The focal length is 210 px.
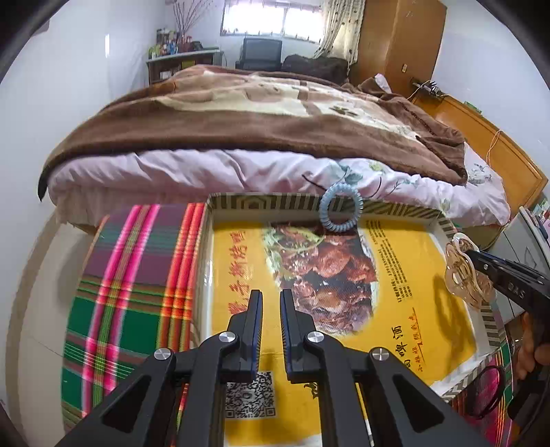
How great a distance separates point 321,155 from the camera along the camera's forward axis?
0.453 m

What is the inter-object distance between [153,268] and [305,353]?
0.551ft

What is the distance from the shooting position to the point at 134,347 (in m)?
0.131

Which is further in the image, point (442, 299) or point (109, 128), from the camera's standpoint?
point (109, 128)

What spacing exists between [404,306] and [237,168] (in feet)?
1.192

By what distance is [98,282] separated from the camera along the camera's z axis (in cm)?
15.8

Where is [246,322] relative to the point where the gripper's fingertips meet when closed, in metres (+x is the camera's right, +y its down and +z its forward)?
(-0.011, 0.001, -0.044)

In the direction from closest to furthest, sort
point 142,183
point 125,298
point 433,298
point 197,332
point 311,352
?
point 311,352
point 197,332
point 125,298
point 433,298
point 142,183

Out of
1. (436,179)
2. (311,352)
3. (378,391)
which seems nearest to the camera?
(378,391)

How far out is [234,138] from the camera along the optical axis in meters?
0.423

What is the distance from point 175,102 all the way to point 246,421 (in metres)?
0.724

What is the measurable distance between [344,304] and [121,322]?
20.1cm

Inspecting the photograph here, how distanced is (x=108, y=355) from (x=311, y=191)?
0.413 meters

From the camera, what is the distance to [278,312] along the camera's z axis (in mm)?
166

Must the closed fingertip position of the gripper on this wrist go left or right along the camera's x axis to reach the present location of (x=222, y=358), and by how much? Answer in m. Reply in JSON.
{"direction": "left", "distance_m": 0.018}

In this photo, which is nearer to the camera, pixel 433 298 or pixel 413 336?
pixel 413 336

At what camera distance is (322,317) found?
16.6 centimetres

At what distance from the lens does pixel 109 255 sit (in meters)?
0.179

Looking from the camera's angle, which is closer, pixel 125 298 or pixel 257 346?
pixel 257 346

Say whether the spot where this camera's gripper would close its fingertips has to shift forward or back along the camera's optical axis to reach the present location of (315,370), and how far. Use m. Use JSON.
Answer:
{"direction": "back", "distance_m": 0.067}

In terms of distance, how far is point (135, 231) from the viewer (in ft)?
0.666

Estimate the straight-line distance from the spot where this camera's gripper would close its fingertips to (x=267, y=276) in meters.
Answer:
0.056

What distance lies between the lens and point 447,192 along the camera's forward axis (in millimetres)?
492

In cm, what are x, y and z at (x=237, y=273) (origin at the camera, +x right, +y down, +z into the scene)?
(-3.1, 2.9, 18.6)

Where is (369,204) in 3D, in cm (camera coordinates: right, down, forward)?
(11.4, -4.3, 23.0)

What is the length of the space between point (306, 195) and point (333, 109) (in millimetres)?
795

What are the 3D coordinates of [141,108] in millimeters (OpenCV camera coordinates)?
(-375, -377, 429)
